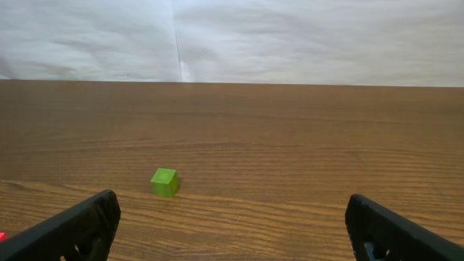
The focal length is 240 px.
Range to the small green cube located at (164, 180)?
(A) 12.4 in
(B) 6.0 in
A
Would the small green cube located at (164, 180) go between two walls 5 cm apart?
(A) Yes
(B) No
A
